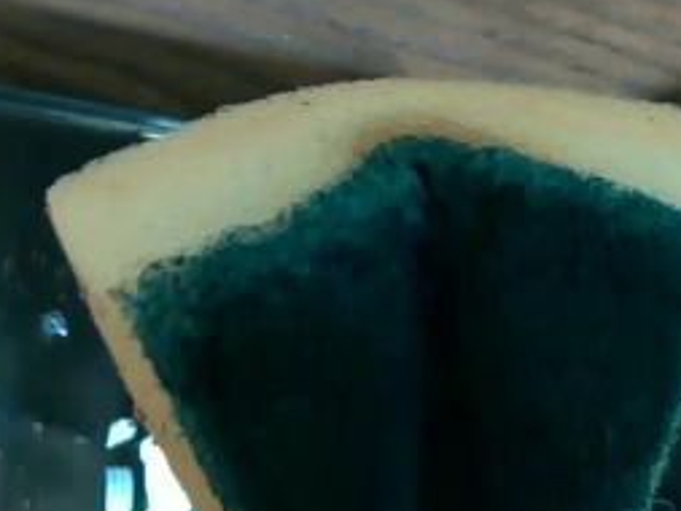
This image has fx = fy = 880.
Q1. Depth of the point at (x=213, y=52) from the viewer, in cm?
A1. I'd say 30.7cm.

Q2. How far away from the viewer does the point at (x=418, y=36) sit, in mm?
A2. About 305mm from the camera.

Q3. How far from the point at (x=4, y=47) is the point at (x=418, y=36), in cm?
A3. It comes to 13.9cm.

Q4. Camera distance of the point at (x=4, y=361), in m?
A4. It's roughly 0.325m from the lens.

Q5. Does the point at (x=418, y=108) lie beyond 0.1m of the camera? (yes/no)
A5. no

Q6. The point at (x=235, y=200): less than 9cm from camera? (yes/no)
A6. yes

